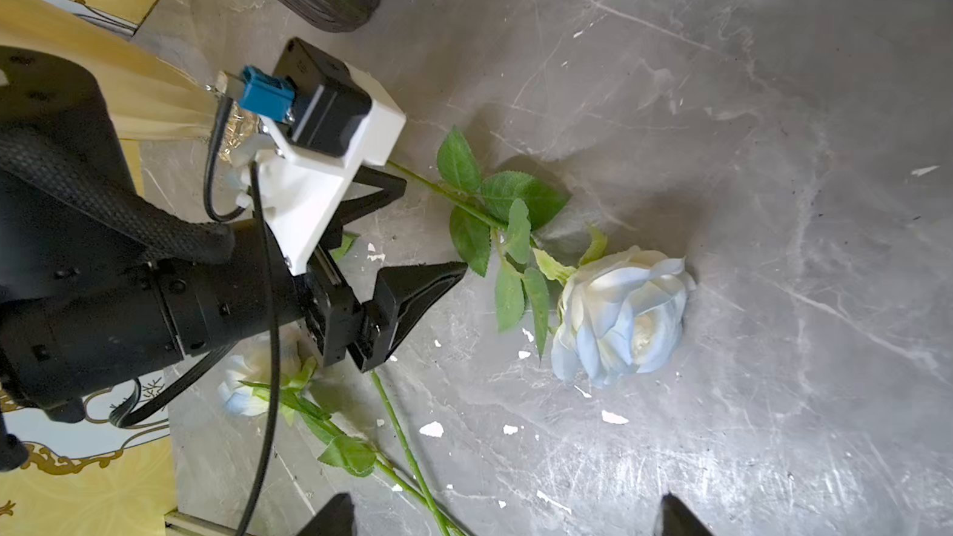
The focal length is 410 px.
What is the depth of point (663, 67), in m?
0.23
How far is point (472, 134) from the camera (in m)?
0.31
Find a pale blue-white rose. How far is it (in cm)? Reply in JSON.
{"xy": [624, 297], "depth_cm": 19.3}
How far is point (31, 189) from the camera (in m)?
0.13
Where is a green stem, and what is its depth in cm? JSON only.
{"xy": [426, 491], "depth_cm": 33.9}
